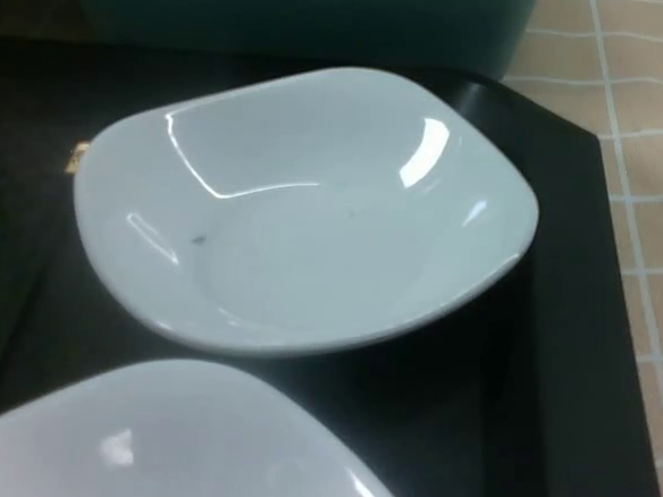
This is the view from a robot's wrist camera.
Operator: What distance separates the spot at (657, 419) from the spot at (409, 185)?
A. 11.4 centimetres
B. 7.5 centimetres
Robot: A. 11.4 centimetres
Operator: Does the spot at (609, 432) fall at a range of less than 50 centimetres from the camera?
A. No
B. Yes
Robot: B. Yes
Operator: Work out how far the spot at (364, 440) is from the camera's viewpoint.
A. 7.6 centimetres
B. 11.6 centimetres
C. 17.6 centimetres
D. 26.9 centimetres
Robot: D. 26.9 centimetres
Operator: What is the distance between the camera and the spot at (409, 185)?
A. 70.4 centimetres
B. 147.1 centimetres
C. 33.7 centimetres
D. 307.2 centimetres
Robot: C. 33.7 centimetres
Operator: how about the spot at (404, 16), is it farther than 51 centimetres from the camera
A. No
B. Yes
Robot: A. No
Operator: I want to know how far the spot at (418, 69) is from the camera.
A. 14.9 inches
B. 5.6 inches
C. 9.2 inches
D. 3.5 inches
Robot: A. 14.9 inches
